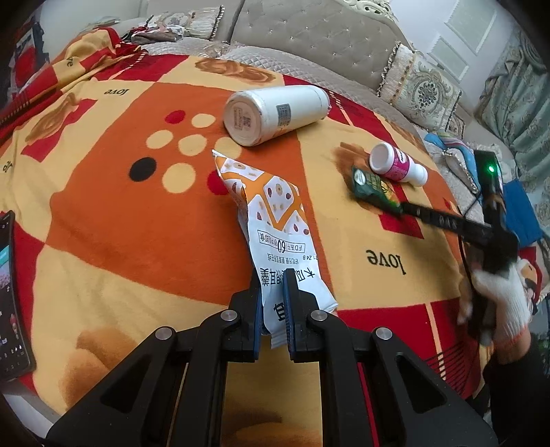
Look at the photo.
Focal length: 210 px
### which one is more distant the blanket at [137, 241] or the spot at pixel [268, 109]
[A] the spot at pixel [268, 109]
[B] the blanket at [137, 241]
[A] the spot at pixel [268, 109]

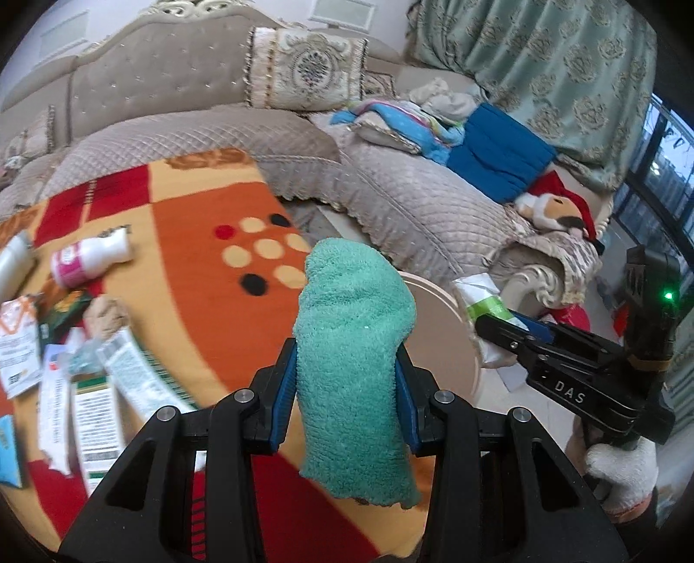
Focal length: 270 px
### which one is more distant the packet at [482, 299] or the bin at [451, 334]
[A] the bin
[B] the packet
[A] the bin

